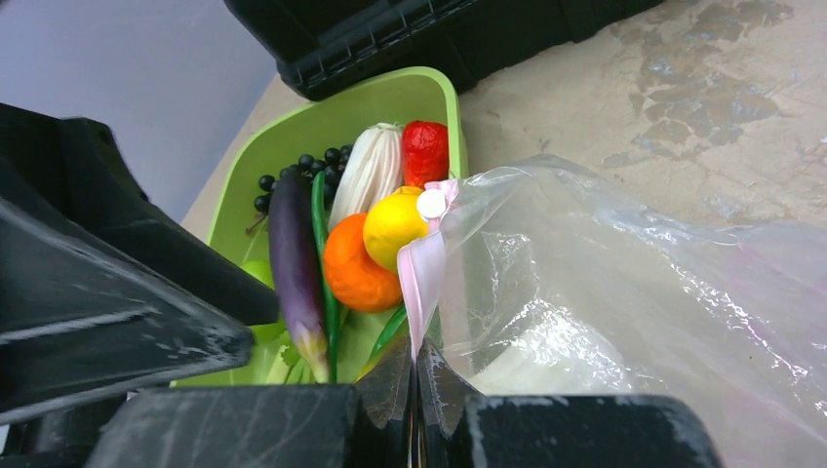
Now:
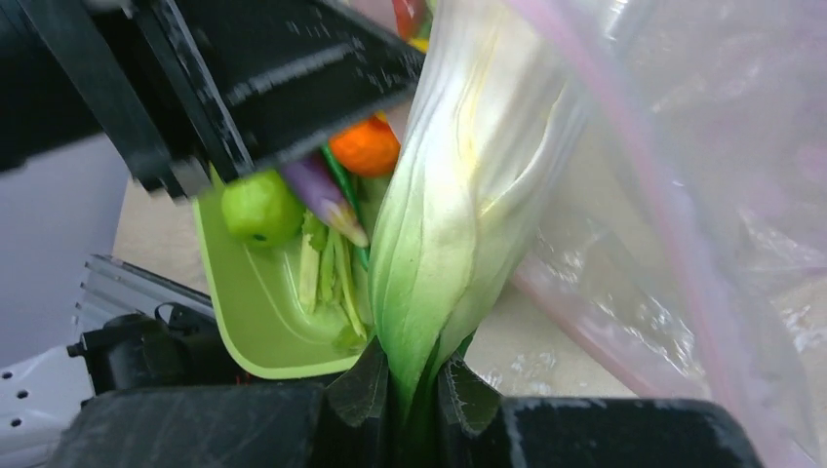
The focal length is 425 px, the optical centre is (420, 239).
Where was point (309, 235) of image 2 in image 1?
[285, 346]
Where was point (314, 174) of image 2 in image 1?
[300, 293]
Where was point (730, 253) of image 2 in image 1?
out of view
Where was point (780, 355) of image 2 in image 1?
out of view
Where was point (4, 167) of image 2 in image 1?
moved
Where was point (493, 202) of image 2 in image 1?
out of view
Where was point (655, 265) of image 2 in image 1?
out of view
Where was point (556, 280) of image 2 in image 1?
out of view
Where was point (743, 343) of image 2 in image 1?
out of view
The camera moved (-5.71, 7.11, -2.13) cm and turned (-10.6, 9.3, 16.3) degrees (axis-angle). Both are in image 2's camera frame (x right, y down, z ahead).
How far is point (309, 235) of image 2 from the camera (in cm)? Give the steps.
Match in image 1: (285, 346)
Lens distortion: small
With the camera's turn undone = (285, 346) rotated by (10.6, -9.3, -16.3) degrees = (238, 314)
Shift in y = 314 - 235 = 79 px
Pixels from centre = 314 - 239 = 75 px
Depth = (focal length * move down - pixels from centre * move ahead) / shift = (425 * 7.11 - 75 * (-2.13)) / 79 = (3021.75 - (-159.75)) / 79 = 3181.5 / 79 = 40.3 cm
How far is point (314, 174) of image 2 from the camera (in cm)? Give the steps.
Match in image 1: (300, 293)
Lens distortion: small
With the camera's turn undone = (300, 293) rotated by (10.6, -9.3, -16.3) degrees = (234, 259)
Shift in y = 259 - 174 = 85 px
Pixels from centre = 259 - 239 = 20 px
Depth = (focal length * move down - pixels from centre * move ahead) / shift = (425 * 7.11 - 20 * (-2.13)) / 85 = (3021.75 - (-42.6)) / 85 = 3064.35 / 85 = 36.1 cm
